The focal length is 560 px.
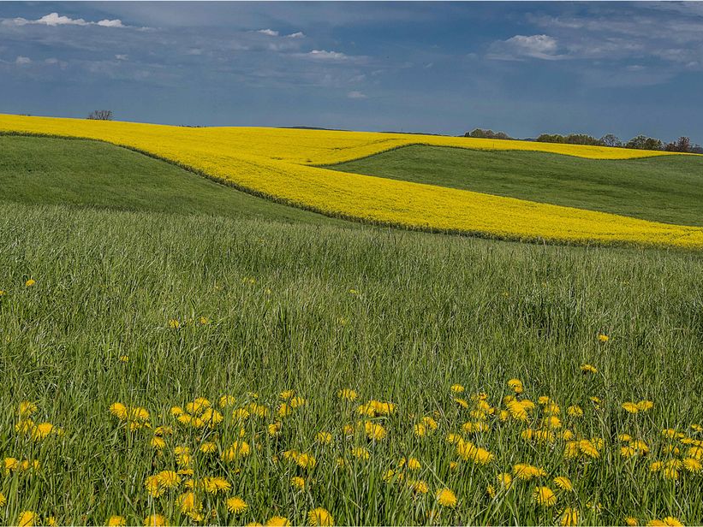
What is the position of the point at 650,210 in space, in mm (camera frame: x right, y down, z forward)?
(16836, -3016, 30988)

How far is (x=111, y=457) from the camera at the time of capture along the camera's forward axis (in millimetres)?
2366

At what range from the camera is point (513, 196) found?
109 ft

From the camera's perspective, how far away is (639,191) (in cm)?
3640

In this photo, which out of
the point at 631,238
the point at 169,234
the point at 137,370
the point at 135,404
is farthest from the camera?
the point at 631,238

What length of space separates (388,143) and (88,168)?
28.5 m

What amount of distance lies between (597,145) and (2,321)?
75.3 meters

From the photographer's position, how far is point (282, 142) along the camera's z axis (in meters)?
52.3

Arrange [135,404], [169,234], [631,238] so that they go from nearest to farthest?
[135,404]
[169,234]
[631,238]

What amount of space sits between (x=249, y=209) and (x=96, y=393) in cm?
1964

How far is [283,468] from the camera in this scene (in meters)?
2.23

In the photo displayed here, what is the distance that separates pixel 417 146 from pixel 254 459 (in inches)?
1837

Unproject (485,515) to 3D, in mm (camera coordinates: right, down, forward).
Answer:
(486, 916, 2021)

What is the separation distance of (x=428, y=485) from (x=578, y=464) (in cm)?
75

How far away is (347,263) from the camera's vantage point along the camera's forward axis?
7616 mm

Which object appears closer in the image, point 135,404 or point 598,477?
point 598,477

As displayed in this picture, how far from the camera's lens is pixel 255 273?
6.95 m

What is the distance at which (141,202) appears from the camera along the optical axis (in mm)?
21092

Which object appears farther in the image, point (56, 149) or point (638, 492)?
point (56, 149)

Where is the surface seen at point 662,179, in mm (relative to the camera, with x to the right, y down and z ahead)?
(22718, -6166, 40171)

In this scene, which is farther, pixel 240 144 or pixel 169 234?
pixel 240 144

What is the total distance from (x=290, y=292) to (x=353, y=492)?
10.7 ft

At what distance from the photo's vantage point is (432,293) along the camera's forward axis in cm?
581
